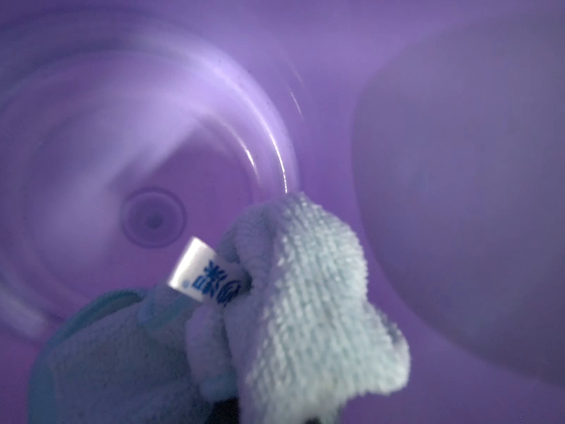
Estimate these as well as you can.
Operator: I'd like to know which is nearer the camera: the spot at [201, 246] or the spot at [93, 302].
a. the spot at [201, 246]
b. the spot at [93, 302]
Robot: a
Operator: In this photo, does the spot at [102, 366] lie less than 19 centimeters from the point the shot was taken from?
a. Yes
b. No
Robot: a
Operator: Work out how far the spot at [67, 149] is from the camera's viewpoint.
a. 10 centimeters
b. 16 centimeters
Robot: a
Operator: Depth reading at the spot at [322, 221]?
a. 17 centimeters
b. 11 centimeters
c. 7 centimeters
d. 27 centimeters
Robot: c
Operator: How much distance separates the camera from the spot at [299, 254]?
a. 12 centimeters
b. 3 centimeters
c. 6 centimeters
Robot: c
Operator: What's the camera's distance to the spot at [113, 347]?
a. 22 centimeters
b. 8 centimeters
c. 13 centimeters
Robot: b
